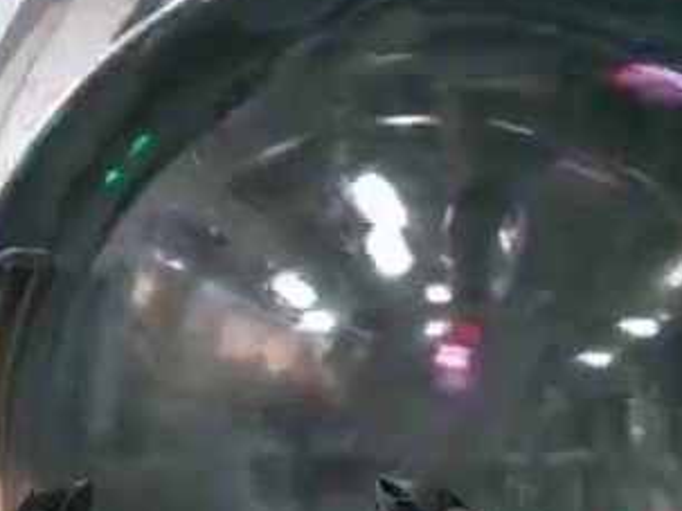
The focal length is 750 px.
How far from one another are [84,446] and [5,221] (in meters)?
0.136

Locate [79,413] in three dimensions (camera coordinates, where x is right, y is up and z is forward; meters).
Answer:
(-0.146, -0.088, 0.397)

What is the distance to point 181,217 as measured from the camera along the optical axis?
381mm

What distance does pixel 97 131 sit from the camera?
1.141 ft

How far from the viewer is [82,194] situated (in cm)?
36.4

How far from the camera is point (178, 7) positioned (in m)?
0.309

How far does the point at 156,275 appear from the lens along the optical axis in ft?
1.276

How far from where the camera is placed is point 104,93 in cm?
33.5

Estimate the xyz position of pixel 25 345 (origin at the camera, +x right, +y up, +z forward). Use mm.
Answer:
(-171, -48, 381)

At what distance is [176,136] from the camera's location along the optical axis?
361mm

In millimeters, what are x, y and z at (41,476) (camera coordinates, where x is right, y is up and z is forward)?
(-170, -126, 396)

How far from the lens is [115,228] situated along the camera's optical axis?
380mm

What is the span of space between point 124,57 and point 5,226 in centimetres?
10.4

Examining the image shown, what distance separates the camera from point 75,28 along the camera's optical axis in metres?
0.338

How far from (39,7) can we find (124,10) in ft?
0.417
